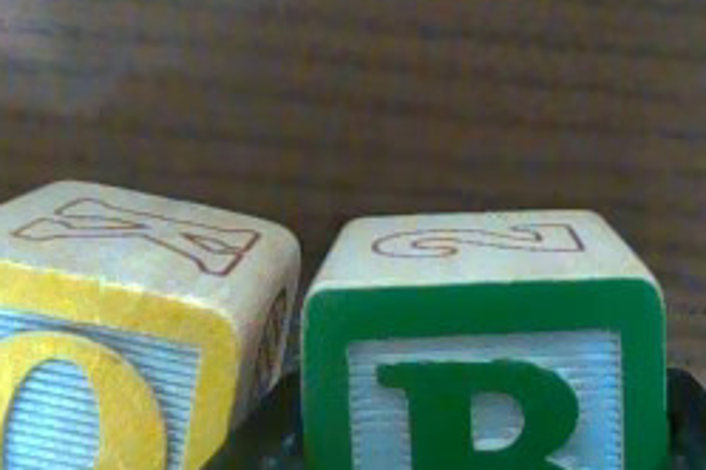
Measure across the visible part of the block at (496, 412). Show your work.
True size ≈ 3.1 cm
Opposite edges: (303, 416), (666, 410)
Size in the image = √((666 - 303)² + (416 - 410)²) = 363 px
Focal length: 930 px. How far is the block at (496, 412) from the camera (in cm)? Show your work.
Depth = focal length · true size / size in the image = 930 · 3.1 / 363 = 7.9 cm
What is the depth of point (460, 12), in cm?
10.4
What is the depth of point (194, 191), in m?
0.106
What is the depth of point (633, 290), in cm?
7.8
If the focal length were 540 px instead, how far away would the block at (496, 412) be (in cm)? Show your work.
Depth = focal length · true size / size in the image = 540 · 3.1 / 363 = 4.6 cm
